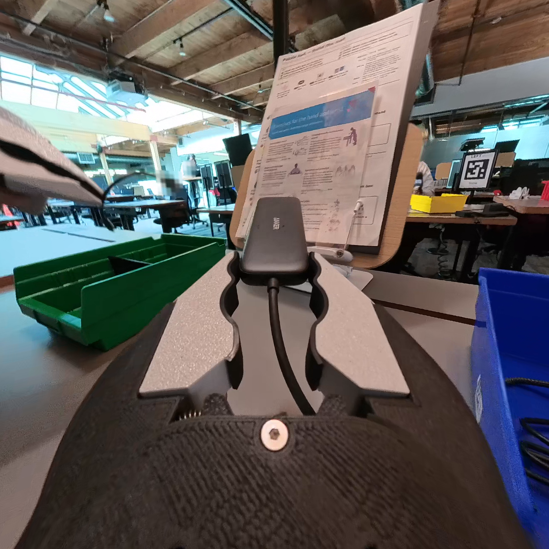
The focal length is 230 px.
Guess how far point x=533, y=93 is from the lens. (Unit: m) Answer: 4.848 metres
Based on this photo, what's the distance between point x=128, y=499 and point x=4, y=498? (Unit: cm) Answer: 25.1 centimetres
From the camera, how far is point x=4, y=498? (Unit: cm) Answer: 17.1 centimetres
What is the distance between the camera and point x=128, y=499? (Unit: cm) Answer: 4.1 centimetres
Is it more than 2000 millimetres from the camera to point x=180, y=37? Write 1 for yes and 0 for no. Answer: 1
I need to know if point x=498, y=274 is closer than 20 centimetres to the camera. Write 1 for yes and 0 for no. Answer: 0
